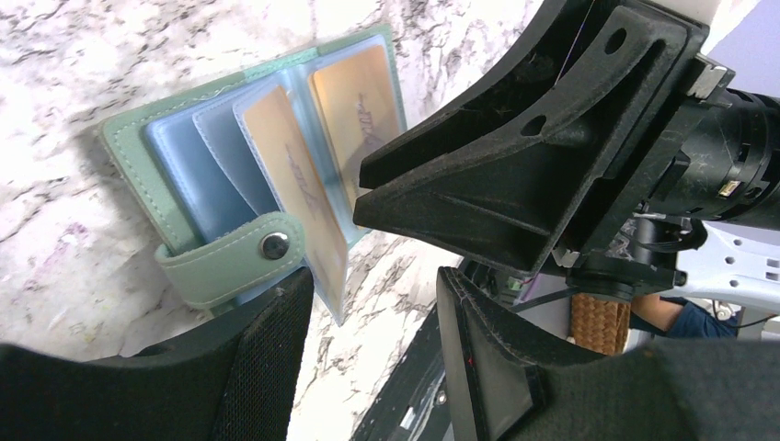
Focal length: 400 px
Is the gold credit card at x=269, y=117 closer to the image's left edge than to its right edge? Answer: yes
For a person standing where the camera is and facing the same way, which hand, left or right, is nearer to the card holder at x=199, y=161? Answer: left
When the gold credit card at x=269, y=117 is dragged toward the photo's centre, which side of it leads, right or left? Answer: right
